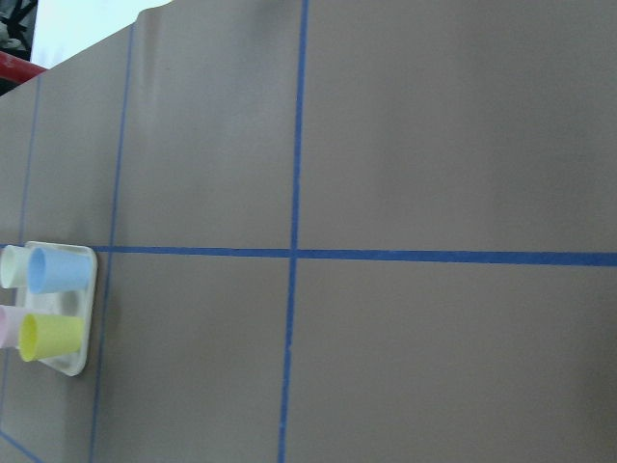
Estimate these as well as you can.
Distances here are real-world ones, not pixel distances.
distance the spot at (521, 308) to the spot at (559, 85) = 17.6 cm
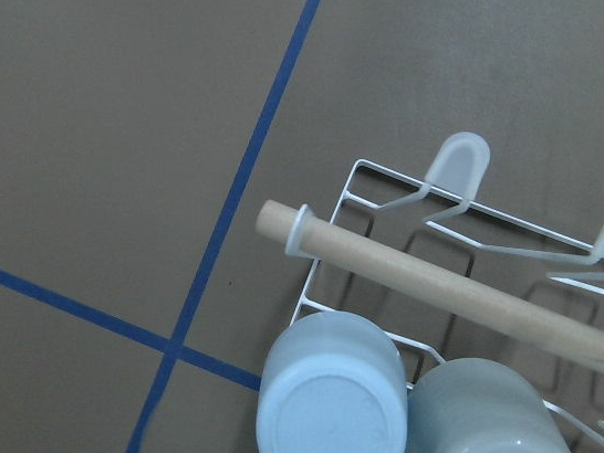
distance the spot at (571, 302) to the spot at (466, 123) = 14.0 cm
